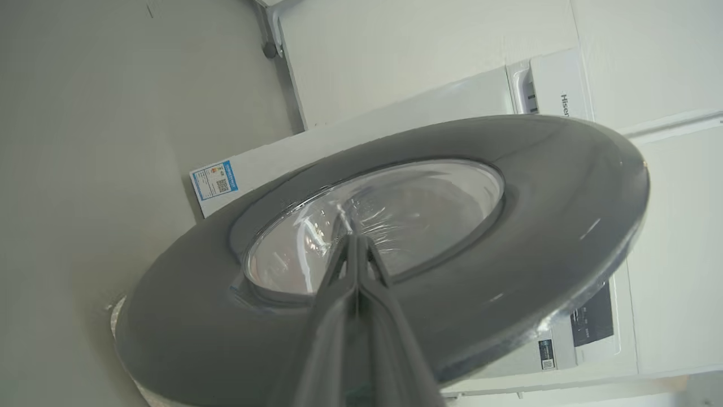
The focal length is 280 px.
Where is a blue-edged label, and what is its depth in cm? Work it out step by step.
Position in the image: (215, 179)
Edge pixels: (209, 165), (219, 195)
Apparent size = √((219 - 209)² + (195 - 165)²) = 32 px
True size ≈ 7.0 cm
Distance from the camera = focal length · true size / apparent size = 280 · 7.0 / 32 = 61.2 cm
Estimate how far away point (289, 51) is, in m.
1.053
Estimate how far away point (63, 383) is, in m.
0.325
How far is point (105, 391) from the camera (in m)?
0.365
